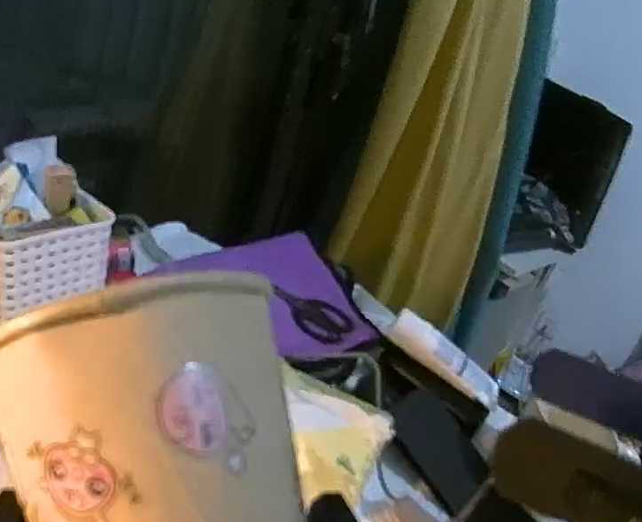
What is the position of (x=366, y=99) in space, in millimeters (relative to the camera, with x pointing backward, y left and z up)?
(-1024, -99, 311)

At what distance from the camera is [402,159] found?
104.9 cm

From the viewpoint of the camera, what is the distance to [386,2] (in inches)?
37.56

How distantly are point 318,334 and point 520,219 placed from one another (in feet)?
3.873

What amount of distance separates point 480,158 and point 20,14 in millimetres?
873

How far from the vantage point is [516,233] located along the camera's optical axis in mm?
1357

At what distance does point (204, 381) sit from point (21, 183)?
1.054 feet

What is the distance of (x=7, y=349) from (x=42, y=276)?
0.982ft

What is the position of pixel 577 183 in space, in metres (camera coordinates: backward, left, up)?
(-1.640, -0.857, 0.284)

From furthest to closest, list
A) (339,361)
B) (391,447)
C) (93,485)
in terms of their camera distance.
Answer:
(339,361) → (391,447) → (93,485)

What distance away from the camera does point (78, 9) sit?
0.529 meters

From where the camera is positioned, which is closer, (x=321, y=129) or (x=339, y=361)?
(x=339, y=361)

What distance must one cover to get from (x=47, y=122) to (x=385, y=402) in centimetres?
47.0

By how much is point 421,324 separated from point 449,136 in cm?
64.5

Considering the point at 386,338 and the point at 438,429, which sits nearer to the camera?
the point at 438,429

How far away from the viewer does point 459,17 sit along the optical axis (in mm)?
947

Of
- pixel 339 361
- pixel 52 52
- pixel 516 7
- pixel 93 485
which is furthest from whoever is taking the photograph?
pixel 516 7

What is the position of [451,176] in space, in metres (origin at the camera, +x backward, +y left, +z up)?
(-1.055, -0.263, 0.171)

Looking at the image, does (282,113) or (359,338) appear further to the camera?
(282,113)

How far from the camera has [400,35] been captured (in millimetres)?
966

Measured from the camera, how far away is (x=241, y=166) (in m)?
1.118

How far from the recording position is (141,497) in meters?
0.077

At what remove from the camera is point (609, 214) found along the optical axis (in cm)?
186.8
